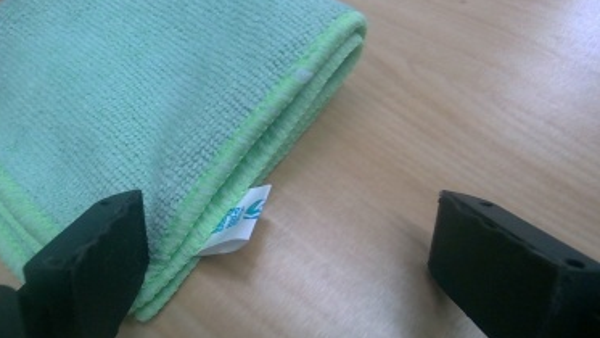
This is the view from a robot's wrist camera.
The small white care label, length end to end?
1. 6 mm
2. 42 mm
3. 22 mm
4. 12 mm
3.
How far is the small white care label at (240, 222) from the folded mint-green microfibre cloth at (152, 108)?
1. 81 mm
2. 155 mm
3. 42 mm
3.
